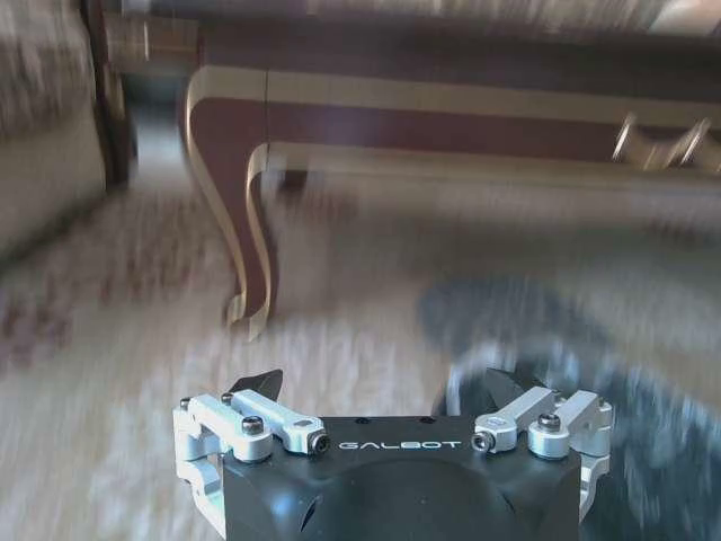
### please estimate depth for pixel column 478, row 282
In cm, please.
105.2

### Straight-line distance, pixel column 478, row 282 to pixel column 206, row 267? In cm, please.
63.2

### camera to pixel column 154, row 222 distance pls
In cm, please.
121.0

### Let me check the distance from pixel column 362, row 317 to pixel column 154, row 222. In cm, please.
69.2

